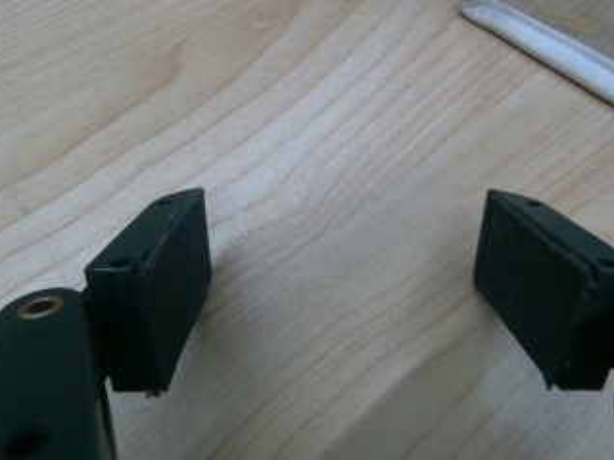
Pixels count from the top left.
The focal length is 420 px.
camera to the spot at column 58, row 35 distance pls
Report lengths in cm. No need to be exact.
14 centimetres
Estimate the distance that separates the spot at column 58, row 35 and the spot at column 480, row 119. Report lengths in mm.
142 millimetres
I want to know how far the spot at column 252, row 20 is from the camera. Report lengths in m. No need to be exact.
0.15 metres
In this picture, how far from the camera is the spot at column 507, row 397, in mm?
91 millimetres
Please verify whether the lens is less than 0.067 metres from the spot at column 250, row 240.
nope
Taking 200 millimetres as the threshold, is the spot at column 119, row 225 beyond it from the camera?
nope
